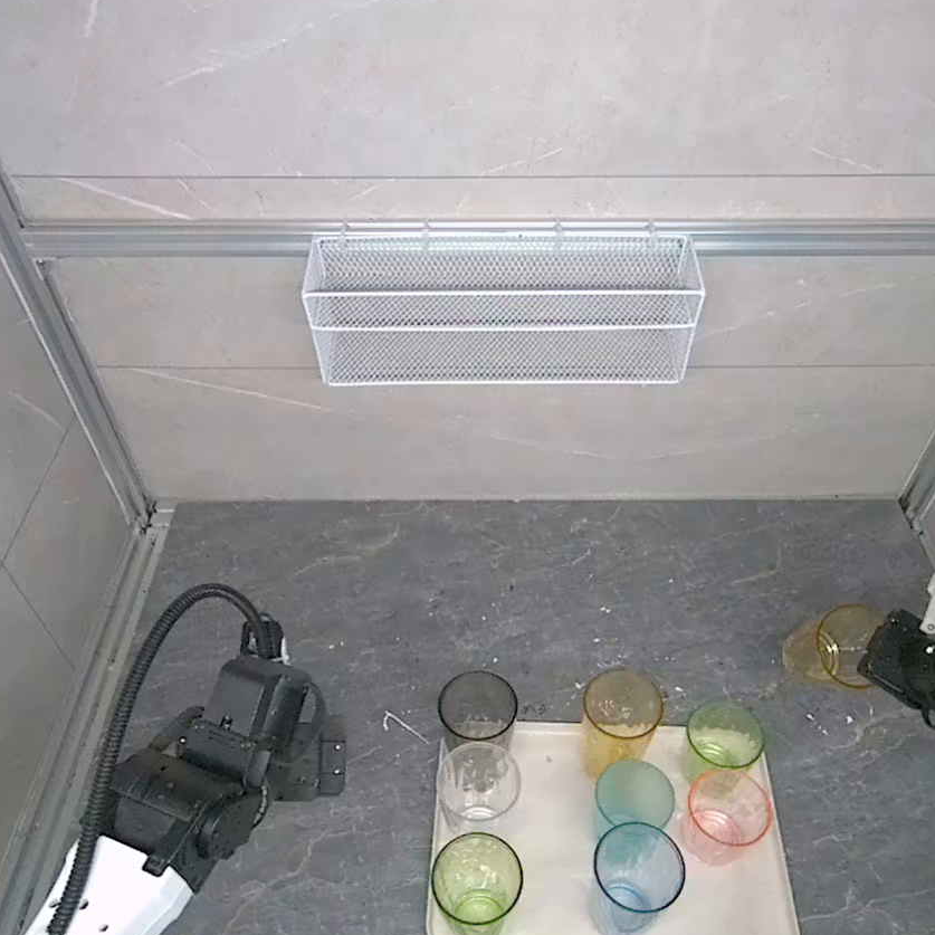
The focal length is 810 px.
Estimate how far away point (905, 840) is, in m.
0.91
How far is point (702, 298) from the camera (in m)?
0.87
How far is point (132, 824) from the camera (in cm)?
48.8
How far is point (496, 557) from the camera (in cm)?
117.1
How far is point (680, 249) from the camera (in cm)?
93.4
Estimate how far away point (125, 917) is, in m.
0.46
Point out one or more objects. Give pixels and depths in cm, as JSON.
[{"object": "tall green tumbler glass", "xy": [476, 889], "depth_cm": 84.6}, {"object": "tall amber tumbler glass", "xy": [623, 705], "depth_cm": 85.6}, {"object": "teal textured cup", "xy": [629, 791], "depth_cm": 87.8}, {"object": "dark grey tumbler glass", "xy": [471, 707], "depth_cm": 85.8}, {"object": "blue tumbler glass", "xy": [633, 880], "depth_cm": 85.7}, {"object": "clear tumbler glass", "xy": [478, 781], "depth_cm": 86.9}]
